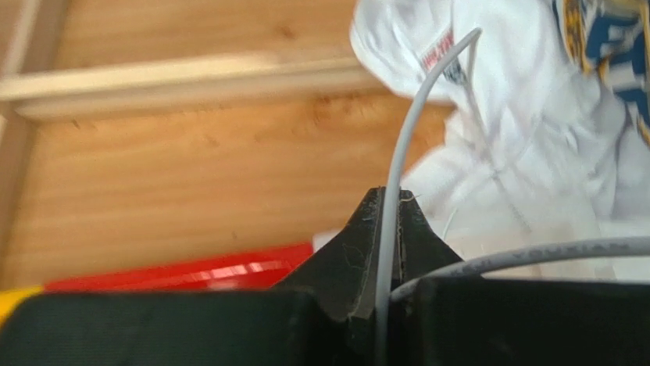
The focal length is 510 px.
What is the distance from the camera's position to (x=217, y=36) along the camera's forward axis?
37.1 centimetres

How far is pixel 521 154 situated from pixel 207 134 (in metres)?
0.21

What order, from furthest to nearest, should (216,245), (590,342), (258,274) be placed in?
(216,245) → (258,274) → (590,342)

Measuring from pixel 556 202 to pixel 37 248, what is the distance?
310mm

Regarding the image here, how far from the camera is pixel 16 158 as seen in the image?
357mm

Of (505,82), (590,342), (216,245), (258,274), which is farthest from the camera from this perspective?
(216,245)

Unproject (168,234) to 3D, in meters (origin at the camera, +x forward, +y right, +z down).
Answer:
(0.327, -0.094, 0.031)

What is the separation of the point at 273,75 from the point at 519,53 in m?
0.15

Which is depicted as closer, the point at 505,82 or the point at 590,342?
the point at 590,342

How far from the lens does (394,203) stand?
0.433 feet

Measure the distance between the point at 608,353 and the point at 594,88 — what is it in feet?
0.75

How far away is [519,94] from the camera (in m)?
0.23

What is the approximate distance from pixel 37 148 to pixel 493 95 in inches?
12.00

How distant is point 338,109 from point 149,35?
0.16 m

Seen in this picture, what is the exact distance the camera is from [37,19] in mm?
381

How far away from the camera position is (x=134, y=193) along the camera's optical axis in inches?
13.42

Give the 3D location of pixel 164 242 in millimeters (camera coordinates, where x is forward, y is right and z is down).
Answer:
(325, -96, 36)

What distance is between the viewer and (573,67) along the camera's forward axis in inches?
8.65

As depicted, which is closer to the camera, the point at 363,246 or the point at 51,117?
the point at 363,246

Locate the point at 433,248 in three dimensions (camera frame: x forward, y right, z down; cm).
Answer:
(9.8, 2.2, 1.3)

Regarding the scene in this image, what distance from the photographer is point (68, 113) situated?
0.36 meters

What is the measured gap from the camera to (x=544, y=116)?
22.4cm
